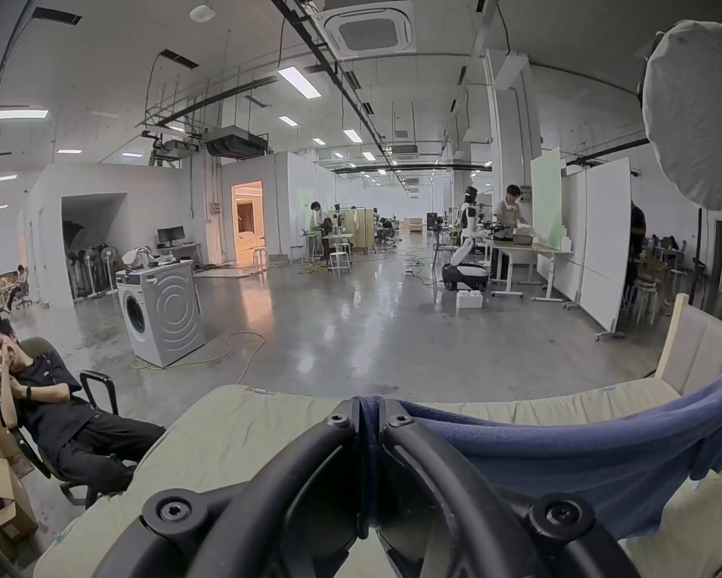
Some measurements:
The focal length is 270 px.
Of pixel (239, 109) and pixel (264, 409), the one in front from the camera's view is pixel (264, 409).
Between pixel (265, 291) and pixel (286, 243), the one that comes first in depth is pixel (265, 291).
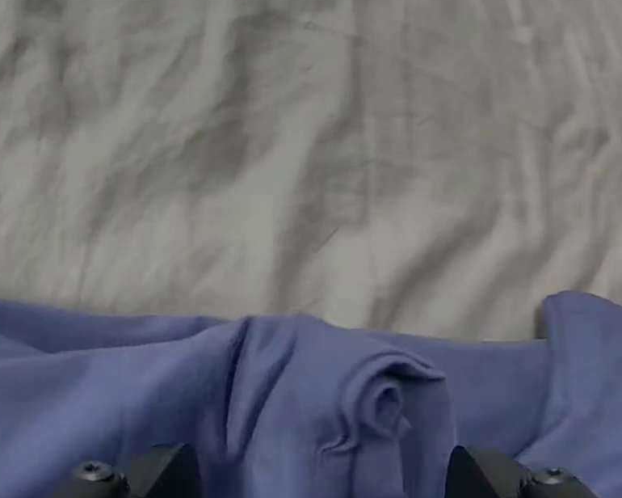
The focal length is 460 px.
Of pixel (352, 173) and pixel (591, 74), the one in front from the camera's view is pixel (352, 173).
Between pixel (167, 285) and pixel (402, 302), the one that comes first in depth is pixel (167, 285).
